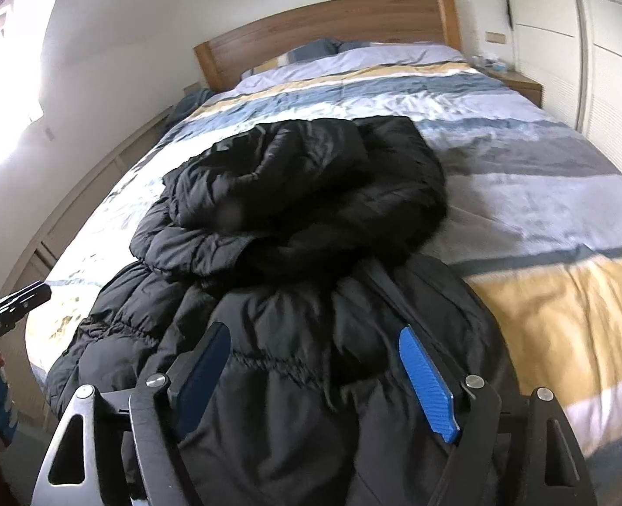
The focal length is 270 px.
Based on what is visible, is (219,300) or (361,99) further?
(361,99)

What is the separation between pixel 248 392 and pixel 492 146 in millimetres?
566

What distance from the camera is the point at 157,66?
1477mm

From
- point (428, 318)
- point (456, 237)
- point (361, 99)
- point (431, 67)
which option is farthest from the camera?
point (431, 67)

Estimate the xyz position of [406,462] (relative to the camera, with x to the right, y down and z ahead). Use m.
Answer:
(0.064, 0.143, 0.134)

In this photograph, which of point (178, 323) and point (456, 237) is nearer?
point (178, 323)

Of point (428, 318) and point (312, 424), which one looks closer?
point (312, 424)

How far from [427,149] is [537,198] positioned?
19.9 centimetres

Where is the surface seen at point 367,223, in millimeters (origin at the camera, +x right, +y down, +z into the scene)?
(56, -29, 261)

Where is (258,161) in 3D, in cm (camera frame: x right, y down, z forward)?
(-6.2, -10.7, 30.2)

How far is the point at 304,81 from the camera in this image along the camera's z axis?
1.210 m

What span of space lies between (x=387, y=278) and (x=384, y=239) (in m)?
0.043

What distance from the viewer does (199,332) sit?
244mm

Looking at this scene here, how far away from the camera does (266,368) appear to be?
19.7 cm

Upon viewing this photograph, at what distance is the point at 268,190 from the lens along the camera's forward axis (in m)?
0.263

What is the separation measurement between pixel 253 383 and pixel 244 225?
0.153 meters

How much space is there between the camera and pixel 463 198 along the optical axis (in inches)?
13.40

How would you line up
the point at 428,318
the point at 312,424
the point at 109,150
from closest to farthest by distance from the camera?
the point at 312,424
the point at 428,318
the point at 109,150

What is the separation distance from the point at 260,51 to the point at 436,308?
6.289 feet

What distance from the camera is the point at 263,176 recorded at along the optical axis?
0.856 ft

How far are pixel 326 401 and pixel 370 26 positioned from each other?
1.907 m

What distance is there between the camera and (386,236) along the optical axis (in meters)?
0.268

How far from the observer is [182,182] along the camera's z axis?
11.26 inches
